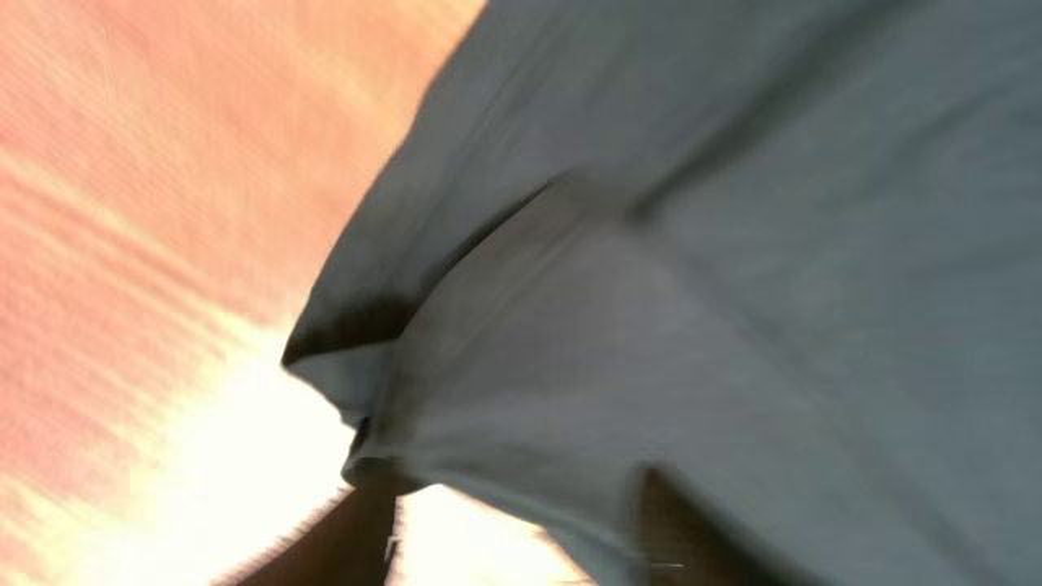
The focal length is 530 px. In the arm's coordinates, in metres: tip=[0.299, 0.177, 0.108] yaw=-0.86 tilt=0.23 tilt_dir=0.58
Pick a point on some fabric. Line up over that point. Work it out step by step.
Fabric: at (686, 261)
Going straight down, the gripper lands at: (511, 312)
Gap right in the image ≈ 0.069 m
Gap up in the image ≈ 0.020 m
Image right, in the arm's axes = (cos(yaw), sin(yaw)) = (cos(-0.86), sin(-0.86)) = (0.652, -0.758)
Image up, in the arm's axes = (-sin(yaw), cos(yaw)) = (0.758, 0.652)
Move = gap right · image right + gap up · image up = 0.069 · (0.652, -0.758) + 0.020 · (0.758, 0.652) = (0.060, -0.039) m
Goal = tip + move = (0.299, 0.177) + (0.060, -0.039) = (0.359, 0.138) m
Length of the move = √(0.060² + (-0.039)²) = 0.072 m
Lined up before moving (within 0.02 m)? 0.072 ≥ 0.02, so no
